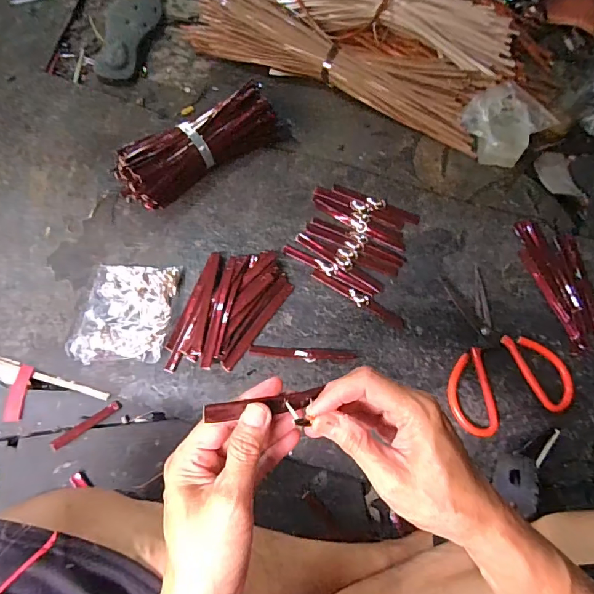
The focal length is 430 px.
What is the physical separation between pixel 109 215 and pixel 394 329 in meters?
0.45

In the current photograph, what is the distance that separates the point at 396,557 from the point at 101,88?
0.82m

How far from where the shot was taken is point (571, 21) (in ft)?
2.71

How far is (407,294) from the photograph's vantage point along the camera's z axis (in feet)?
1.97

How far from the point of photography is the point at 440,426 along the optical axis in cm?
27.5

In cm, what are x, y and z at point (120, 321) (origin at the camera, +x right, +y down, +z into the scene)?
(-23.5, 3.2, 56.6)

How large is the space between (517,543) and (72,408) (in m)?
0.51

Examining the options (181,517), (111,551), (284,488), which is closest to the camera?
(181,517)

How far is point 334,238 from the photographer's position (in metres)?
0.62

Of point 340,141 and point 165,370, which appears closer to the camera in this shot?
point 165,370

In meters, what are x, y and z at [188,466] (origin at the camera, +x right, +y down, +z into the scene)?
(-0.072, 0.112, 0.282)

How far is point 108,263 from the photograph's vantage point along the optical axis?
0.60 metres

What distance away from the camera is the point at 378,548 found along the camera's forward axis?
1.562 feet

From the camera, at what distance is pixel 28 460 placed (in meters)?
0.51

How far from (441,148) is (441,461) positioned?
58.7cm

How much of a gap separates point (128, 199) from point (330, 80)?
15.63 inches

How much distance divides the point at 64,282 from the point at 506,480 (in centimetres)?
61.2

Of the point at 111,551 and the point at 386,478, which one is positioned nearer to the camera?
the point at 386,478

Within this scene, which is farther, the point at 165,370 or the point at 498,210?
the point at 498,210

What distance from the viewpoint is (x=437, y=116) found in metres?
0.72

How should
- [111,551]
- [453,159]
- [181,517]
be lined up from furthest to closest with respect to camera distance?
[453,159], [111,551], [181,517]

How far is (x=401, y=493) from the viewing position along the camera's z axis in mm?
269

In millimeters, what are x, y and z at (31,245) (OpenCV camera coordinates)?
(-381, -73, 611)
